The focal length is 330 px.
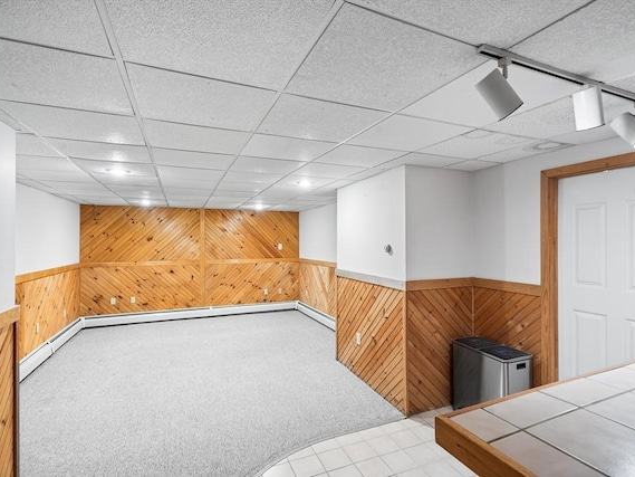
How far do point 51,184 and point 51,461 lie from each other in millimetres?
3411

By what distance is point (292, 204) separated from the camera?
6910 millimetres

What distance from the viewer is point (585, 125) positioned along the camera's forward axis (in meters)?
1.58

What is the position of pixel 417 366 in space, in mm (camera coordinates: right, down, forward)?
(1032, 1315, 3365)

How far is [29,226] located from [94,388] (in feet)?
8.04

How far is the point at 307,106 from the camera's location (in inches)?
75.7

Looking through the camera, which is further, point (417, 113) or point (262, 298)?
point (262, 298)

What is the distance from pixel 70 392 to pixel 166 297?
3.50 meters

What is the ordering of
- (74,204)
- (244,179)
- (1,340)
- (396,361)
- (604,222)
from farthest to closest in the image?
(74,204)
(244,179)
(396,361)
(604,222)
(1,340)

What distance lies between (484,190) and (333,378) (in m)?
2.85

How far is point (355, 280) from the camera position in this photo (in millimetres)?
4328

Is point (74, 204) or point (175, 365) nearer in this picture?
point (175, 365)

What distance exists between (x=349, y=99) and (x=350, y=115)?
9.0 inches

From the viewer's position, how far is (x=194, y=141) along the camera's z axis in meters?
2.59

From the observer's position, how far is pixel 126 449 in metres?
2.77

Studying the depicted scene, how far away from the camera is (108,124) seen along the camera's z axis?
2.20 metres

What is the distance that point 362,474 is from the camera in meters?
2.43

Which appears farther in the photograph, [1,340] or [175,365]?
[175,365]

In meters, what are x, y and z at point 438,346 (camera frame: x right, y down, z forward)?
(1.28, 1.15, 3.47)

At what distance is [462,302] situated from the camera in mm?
3585

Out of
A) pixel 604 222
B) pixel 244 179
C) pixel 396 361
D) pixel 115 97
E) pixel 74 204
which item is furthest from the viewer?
pixel 74 204

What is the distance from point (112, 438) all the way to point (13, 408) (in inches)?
36.7

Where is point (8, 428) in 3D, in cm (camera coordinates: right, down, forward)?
(-202, 124, 222)
